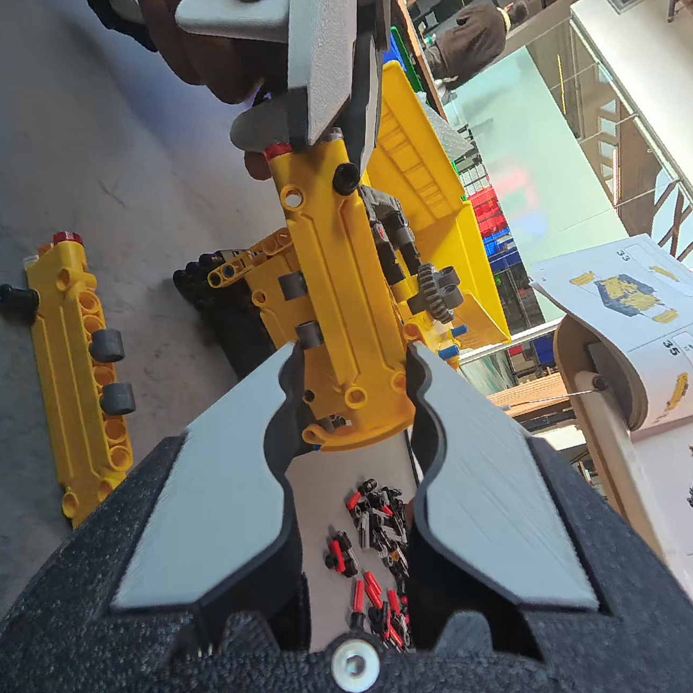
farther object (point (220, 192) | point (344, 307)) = Point (220, 192)
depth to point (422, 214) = 23.9 in
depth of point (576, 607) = 2.3 in
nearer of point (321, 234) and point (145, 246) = Point (321, 234)
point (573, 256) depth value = 15.1 in
